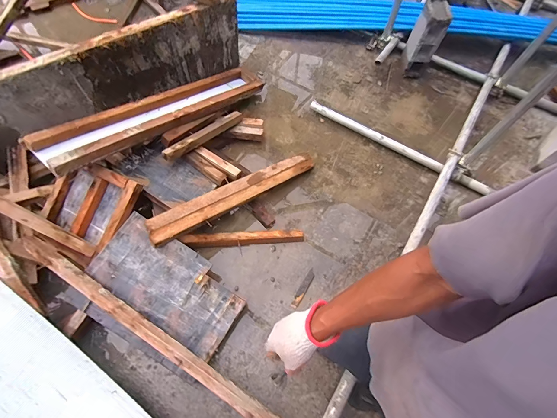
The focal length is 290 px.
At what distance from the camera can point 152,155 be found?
53.77 inches

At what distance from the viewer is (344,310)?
41.5cm

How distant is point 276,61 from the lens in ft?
6.68

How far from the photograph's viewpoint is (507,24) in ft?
6.38

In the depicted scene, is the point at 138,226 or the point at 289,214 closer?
the point at 138,226

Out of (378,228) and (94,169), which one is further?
(378,228)

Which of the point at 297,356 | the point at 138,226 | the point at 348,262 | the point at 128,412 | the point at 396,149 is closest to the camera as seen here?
the point at 297,356

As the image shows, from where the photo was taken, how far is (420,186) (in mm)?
1587

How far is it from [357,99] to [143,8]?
1758 millimetres

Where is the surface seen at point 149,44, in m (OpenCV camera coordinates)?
(-0.621, -0.792, 1.395)

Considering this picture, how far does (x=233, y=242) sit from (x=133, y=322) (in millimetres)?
521

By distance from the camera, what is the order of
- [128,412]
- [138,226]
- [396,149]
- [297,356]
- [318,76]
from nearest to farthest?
[297,356]
[128,412]
[138,226]
[396,149]
[318,76]

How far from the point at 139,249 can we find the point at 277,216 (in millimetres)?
639

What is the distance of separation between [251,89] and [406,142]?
38.36 inches

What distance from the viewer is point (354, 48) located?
2.04 metres

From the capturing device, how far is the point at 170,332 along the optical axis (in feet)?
3.66

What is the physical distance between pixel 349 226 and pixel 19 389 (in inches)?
55.75

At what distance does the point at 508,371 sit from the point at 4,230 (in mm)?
1624

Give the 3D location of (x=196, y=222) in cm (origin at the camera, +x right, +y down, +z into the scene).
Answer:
(-34.2, 5.5, 121.7)

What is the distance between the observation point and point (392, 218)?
1.48m

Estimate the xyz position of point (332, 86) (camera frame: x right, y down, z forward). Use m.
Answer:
(0.352, -0.800, 1.897)

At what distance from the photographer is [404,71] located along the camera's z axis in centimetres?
193.6

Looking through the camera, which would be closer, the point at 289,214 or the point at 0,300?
the point at 0,300
